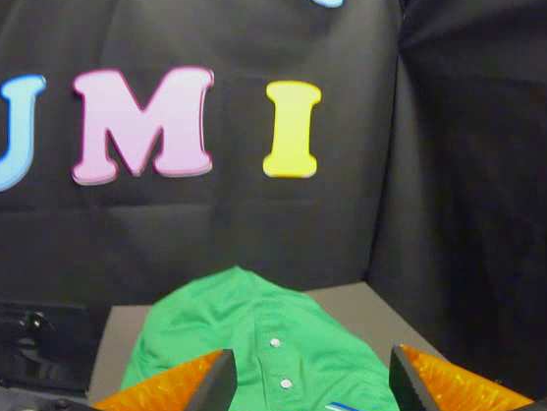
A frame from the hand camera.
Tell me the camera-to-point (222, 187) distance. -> about 82.6 centimetres
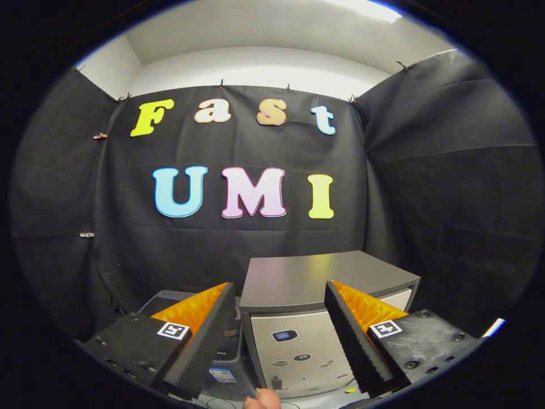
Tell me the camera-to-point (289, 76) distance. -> about 113.1 centimetres
